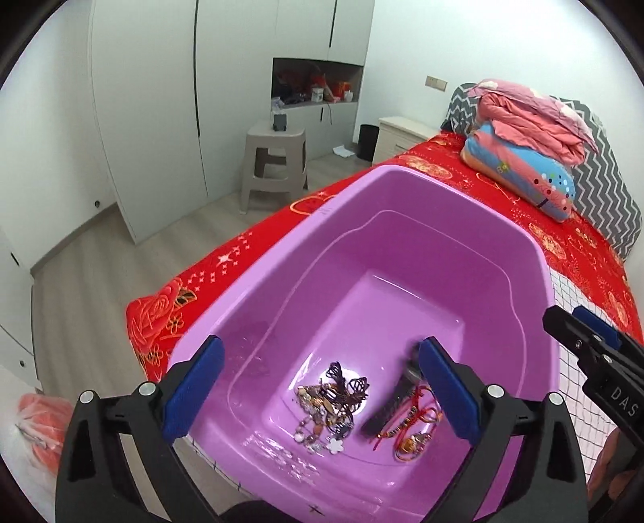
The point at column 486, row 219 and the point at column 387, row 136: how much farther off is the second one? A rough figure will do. That's about 131 cm.
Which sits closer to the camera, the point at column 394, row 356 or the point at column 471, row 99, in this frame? The point at column 394, row 356 sits closer.
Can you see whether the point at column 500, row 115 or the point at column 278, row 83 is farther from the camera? My answer is the point at column 278, row 83.
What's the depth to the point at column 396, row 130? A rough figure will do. I'd say 150 cm.
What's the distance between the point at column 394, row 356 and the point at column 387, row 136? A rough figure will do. The distance is about 171 cm.
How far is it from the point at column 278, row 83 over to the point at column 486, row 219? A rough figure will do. I get 181 cm.
